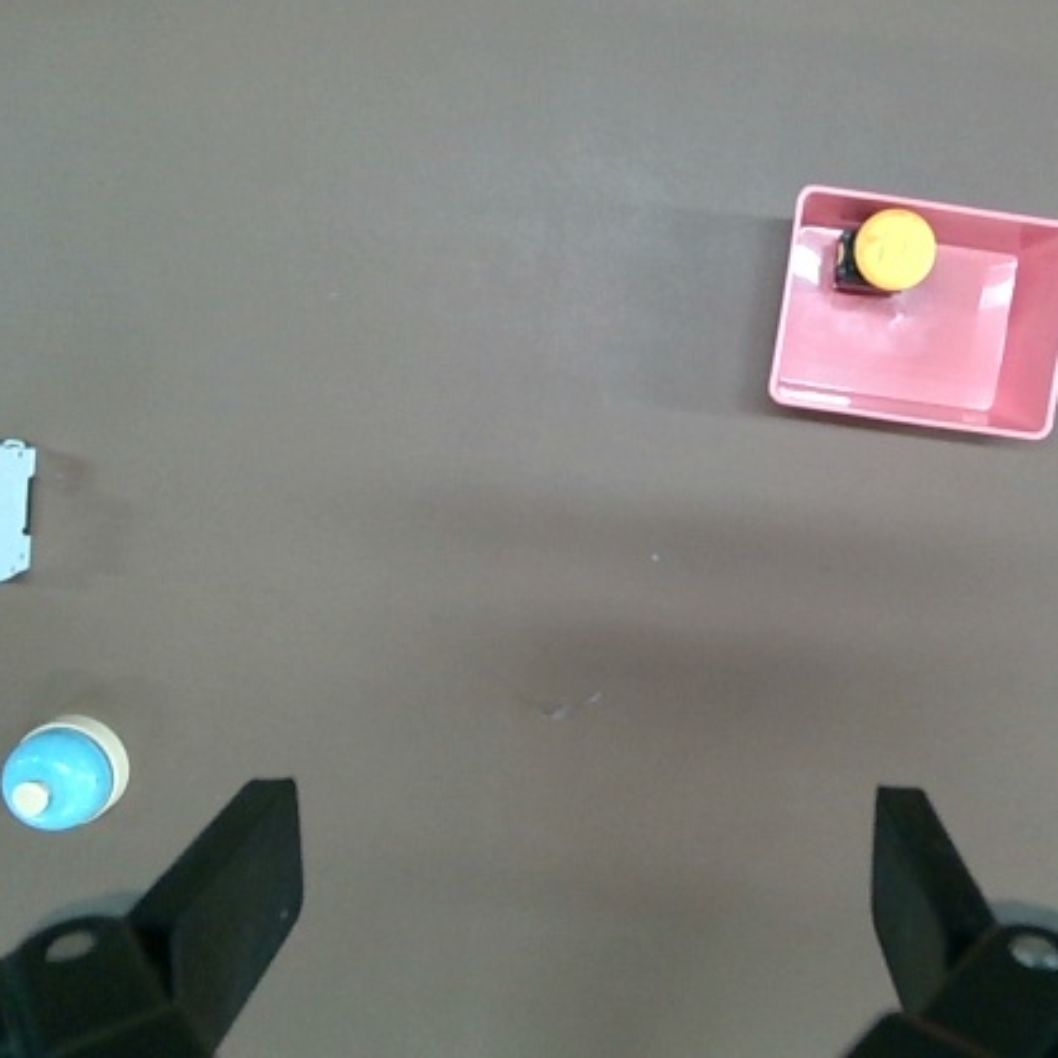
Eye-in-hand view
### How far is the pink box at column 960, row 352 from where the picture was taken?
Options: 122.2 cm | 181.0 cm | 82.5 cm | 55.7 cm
55.7 cm

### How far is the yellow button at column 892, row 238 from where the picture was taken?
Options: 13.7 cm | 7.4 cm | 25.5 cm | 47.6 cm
47.6 cm

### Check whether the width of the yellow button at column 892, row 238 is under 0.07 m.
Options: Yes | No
Yes

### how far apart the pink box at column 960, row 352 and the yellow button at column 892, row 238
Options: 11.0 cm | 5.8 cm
11.0 cm

